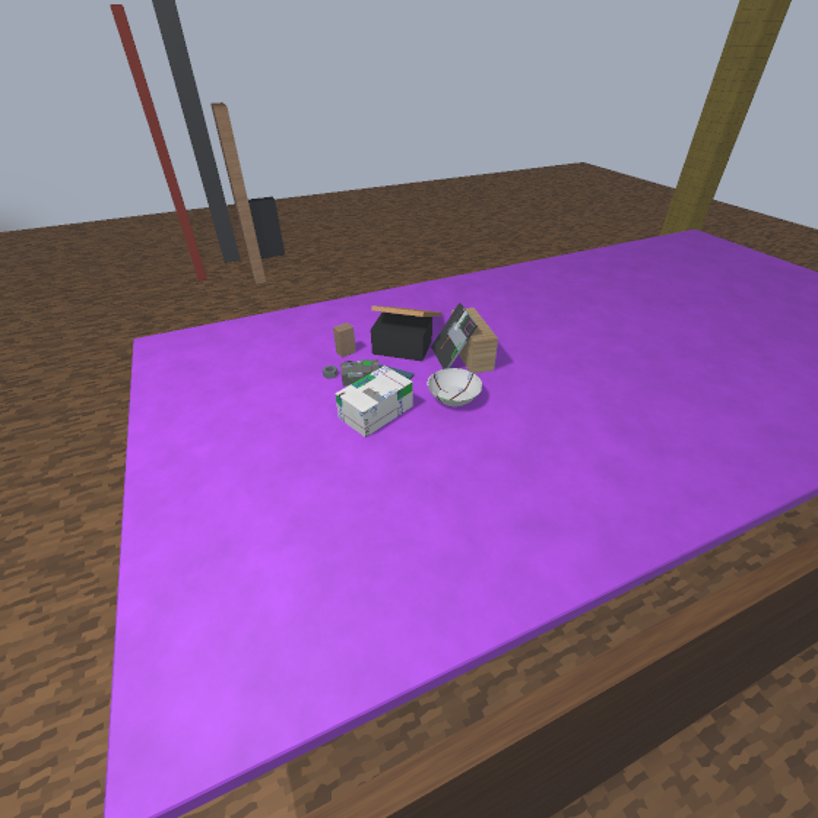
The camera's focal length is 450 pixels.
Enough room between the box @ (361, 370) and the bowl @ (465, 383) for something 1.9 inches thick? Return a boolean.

True

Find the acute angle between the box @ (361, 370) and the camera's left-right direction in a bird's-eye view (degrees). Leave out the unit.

9

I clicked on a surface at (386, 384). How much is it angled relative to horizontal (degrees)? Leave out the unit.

1

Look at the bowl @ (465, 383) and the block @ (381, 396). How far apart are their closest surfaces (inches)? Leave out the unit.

1.2

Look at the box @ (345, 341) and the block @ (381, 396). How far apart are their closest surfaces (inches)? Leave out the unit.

5.7

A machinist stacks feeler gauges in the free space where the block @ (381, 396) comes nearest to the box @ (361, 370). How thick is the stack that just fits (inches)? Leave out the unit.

0.9

